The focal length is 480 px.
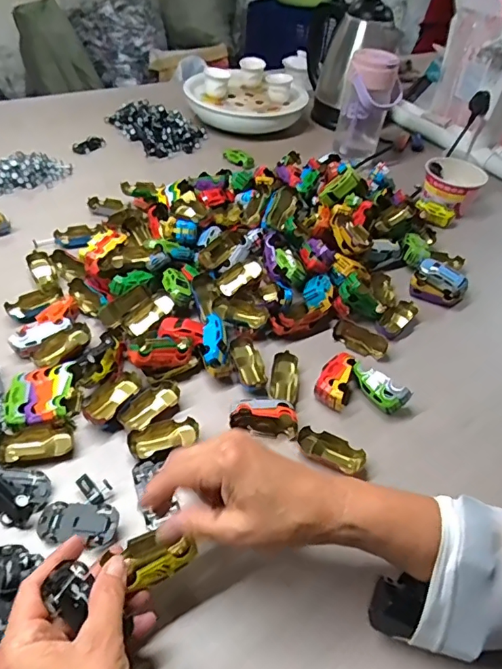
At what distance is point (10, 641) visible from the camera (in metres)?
0.264

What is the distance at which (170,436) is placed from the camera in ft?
1.481

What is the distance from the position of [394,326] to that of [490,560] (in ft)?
1.075

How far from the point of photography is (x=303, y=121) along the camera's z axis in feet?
3.483

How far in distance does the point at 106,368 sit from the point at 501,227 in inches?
25.07

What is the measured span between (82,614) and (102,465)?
14.3 centimetres

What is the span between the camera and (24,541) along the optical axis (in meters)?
0.382

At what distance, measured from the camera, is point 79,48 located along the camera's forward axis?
1.879 m

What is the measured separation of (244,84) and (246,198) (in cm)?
45.9

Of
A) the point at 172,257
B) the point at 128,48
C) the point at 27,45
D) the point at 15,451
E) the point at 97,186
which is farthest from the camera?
the point at 128,48

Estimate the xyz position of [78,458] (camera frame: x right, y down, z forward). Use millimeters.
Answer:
(-158, 114, 436)

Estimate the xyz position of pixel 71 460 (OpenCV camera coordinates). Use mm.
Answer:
(-164, 115, 434)

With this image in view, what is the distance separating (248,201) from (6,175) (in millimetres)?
384

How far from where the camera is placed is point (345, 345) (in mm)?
568

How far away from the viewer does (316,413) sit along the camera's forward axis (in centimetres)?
49.0

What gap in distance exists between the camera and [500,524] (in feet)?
1.069

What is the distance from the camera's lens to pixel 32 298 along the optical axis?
1.851 ft

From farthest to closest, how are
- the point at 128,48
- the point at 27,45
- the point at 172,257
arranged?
1. the point at 128,48
2. the point at 27,45
3. the point at 172,257

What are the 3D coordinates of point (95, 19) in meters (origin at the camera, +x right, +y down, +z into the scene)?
(-0.669, -1.356, 2.048)

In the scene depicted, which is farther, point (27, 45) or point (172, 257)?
point (27, 45)

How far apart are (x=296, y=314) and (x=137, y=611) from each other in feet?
1.215

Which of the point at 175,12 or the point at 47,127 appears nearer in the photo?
the point at 47,127

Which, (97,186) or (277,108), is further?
(277,108)
